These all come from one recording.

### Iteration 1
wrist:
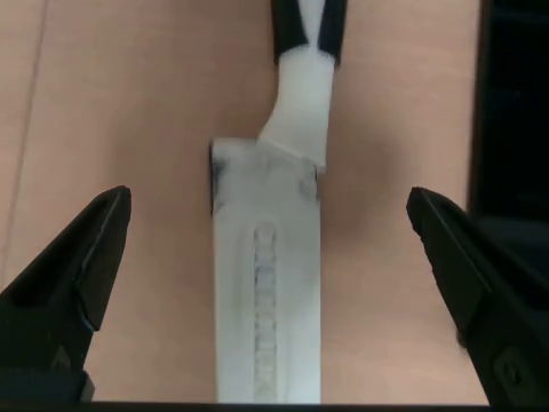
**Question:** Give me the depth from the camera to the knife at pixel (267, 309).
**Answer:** approximately 15.2 centimetres

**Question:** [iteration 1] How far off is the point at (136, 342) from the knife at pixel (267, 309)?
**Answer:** approximately 5.9 centimetres


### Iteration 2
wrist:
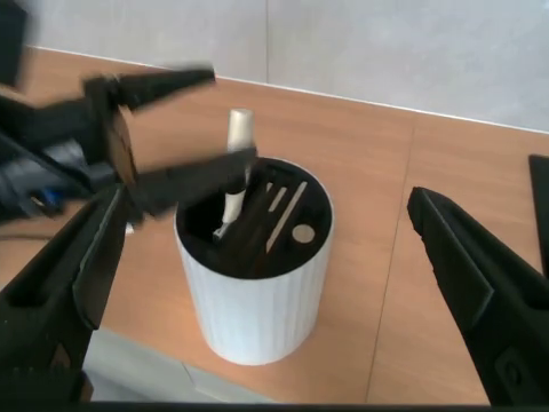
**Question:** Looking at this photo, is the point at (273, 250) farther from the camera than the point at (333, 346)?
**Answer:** no

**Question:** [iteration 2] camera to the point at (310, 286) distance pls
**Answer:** approximately 35.9 centimetres

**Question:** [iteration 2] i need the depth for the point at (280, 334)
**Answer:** approximately 39.1 centimetres

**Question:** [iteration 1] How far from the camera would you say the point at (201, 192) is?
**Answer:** approximately 16.8 centimetres

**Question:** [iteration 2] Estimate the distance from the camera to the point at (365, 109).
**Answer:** approximately 76.4 centimetres

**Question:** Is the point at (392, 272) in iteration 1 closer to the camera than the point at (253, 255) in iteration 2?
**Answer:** yes

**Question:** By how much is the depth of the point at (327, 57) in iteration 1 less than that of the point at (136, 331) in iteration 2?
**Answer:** 31.5 centimetres

